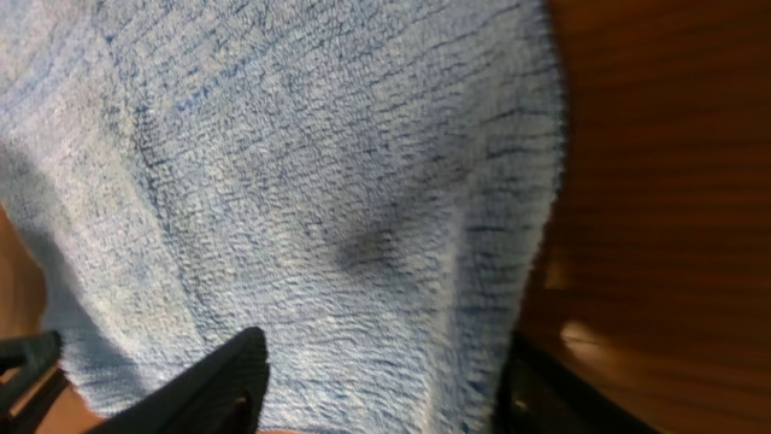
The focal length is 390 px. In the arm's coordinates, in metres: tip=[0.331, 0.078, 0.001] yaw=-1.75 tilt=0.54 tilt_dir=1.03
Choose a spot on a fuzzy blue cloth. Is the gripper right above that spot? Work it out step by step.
Fuzzy blue cloth: pixel (282, 158)
Going straight down, the gripper lands at: (404, 334)
Offset right in the image ≈ -0.042 m
Offset up in the image ≈ 0.045 m
Image right, in the arm's axes = (cos(yaw), sin(yaw)) = (cos(-1.75), sin(-1.75)) = (-0.178, -0.984)
Image up, in the arm's axes = (-sin(yaw), cos(yaw)) = (0.984, -0.178)
Move = offset right * image right + offset up * image up = -0.042 * (-0.178, -0.984) + 0.045 * (0.984, -0.178) = (0.052, 0.033) m
New position = tip + move = (0.331, 0.078) + (0.052, 0.033) = (0.383, 0.111) m
Length of the move = sqrt(0.052^2 + 0.033^2) = 0.062 m
Lined up (within 0.02 m)? 0.062 >= 0.02, so no
